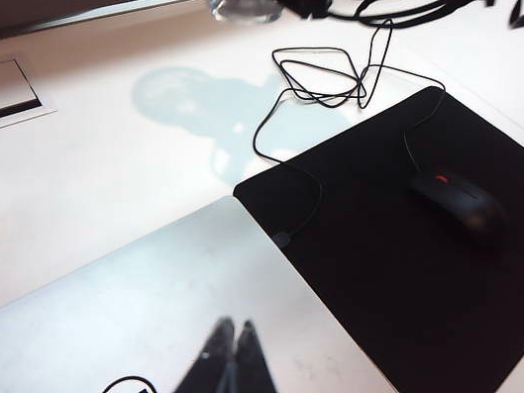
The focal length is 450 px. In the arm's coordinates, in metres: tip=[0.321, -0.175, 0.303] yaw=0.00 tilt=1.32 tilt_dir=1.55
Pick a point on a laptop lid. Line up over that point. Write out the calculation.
Laptop lid: pixel (105, 315)
Where the gripper would land: below the image
Offset right in the image ≈ -0.100 m
Offset up in the image ≈ 0.123 m
Image right, in the arm's axes = (cos(yaw), sin(yaw)) = (cos(0.00), sin(0.00)) = (1.000, 0.000)
Image up, in the arm's axes = (-sin(yaw), cos(yaw)) = (0.000, 1.000)
Move = offset right · image right + offset up · image up = -0.100 · (1.000, 0.000) + 0.123 · (0.000, 1.000) = (-0.100, 0.123) m
Goal = tip + move = (0.321, -0.175) + (-0.100, 0.123) = (0.221, -0.052) m
Length of the move = √((-0.100)² + 0.123²) = 0.159 m
Lined up before the move (within 0.02 m)? 0.159 ≥ 0.02, so no
